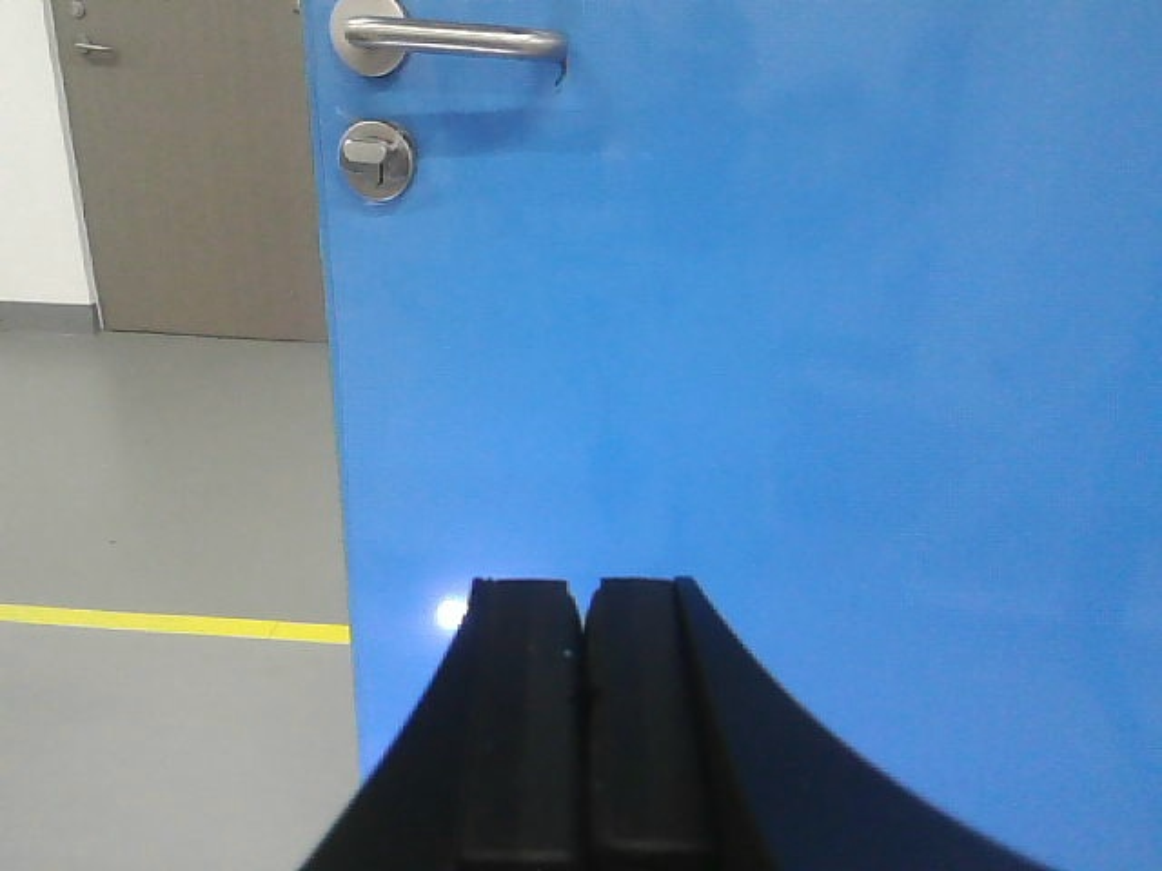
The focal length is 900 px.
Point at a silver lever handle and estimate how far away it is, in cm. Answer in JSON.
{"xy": [373, 44], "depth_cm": 55.4}
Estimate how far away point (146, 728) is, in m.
1.44
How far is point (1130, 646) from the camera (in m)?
0.69
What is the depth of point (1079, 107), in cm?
55.5
